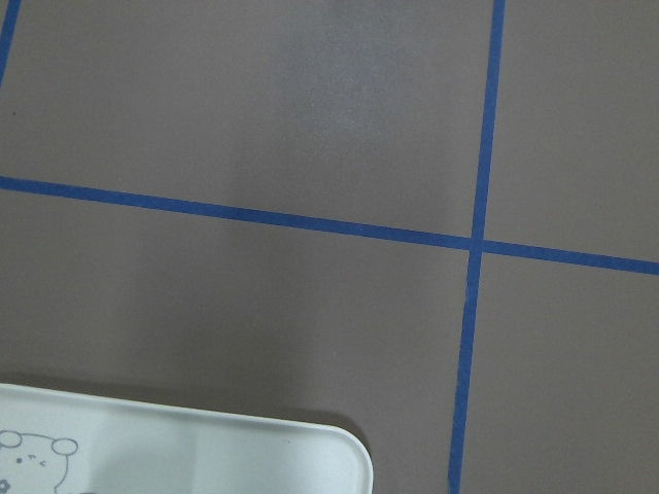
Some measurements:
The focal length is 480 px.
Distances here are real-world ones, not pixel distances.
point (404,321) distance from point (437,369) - 1.8 inches.
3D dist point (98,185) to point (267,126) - 5.6 inches.
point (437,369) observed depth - 14.5 inches.
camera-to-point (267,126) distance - 15.1 inches.
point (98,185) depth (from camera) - 14.7 inches.
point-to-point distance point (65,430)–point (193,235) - 6.8 inches.
